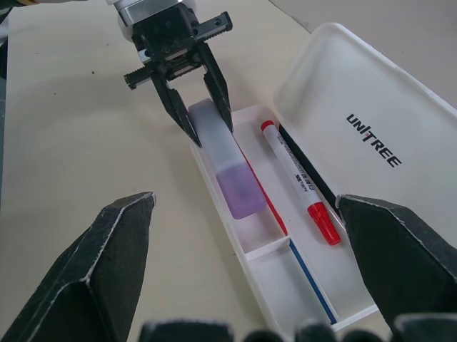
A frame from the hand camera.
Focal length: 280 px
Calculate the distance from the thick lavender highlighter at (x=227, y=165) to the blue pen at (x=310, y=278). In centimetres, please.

Straight line: 9.7 centimetres.

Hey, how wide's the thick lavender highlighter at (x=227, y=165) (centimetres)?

The thick lavender highlighter at (x=227, y=165): about 2.6 centimetres.

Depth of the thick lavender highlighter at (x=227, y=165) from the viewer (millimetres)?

Looks like 210 millimetres.

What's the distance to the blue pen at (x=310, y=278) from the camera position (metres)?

Looks like 0.188 metres.

